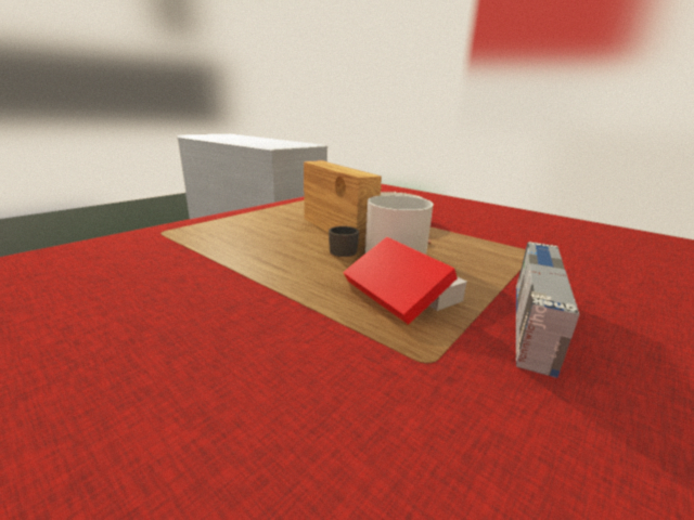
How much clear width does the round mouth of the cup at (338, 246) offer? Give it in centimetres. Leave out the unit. 4
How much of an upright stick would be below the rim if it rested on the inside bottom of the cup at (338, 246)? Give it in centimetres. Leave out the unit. 3
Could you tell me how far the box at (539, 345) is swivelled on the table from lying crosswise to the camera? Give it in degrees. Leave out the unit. 66
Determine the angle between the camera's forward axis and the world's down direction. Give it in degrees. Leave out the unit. 67
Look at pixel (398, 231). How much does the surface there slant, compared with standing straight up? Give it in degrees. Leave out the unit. 0
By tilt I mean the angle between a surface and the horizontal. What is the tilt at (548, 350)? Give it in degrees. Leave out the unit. 90
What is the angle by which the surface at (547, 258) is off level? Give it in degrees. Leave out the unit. 0
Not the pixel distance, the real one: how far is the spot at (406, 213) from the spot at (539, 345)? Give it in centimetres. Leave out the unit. 26
